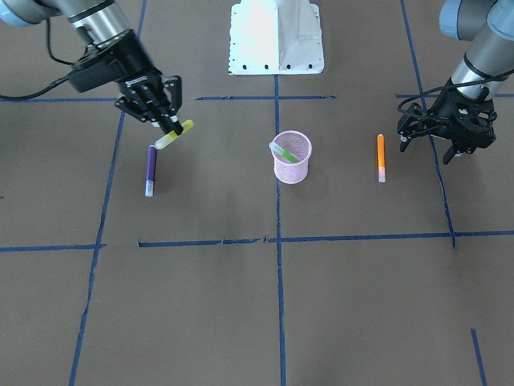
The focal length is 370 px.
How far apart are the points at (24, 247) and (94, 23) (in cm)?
54.6
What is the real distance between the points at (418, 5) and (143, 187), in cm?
98.1
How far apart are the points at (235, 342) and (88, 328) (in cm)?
29.8
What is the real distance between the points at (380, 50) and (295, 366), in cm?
86.8
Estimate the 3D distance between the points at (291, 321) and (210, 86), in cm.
65.1
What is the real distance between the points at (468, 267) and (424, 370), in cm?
24.3
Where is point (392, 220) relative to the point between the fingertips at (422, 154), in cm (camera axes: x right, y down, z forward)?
-3.1, 13.9, 12.3
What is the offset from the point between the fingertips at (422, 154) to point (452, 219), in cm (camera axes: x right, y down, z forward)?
11.3, 13.7, 13.3
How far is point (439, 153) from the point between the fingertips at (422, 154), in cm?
23.6
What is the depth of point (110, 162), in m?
0.893
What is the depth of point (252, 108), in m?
0.973
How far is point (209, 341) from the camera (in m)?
0.744
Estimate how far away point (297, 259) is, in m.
0.816
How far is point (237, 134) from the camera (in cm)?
93.9
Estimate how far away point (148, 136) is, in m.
0.924
